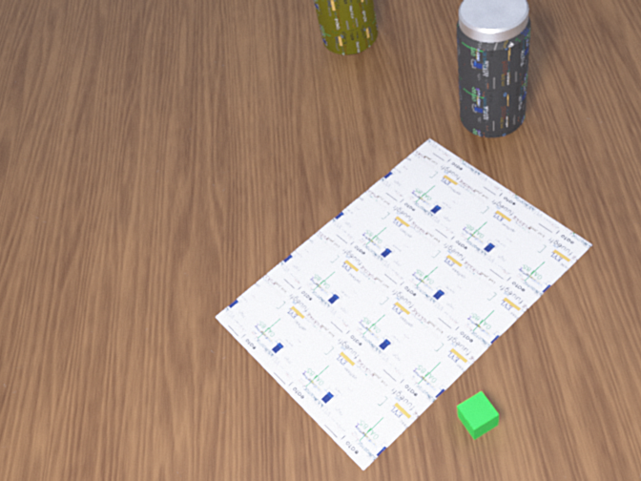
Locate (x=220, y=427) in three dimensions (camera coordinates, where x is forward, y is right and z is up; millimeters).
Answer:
(648, -87, -163)

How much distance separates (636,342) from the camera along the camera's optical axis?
62.0 cm

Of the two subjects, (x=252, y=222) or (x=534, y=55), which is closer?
(x=252, y=222)

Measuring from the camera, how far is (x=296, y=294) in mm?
711

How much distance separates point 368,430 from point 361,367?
0.192 ft

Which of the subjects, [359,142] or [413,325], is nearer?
[413,325]

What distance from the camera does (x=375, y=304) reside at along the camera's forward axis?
2.258 feet

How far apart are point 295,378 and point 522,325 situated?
0.208 meters

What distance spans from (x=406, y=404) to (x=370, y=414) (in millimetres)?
32

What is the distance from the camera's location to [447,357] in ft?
2.115

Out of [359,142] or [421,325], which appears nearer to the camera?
[421,325]

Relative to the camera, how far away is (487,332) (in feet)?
2.135

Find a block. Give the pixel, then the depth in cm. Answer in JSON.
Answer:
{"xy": [478, 415], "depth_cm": 58.5}

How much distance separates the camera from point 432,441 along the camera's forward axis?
23.81 inches

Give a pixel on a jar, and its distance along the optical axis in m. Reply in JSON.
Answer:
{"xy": [493, 65], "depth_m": 0.690}

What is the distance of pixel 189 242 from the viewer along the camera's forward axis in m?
0.772

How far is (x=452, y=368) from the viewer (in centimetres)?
63.8

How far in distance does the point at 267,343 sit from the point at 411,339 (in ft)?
0.439

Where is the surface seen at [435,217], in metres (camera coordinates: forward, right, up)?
(0.733, 0.115, 0.023)
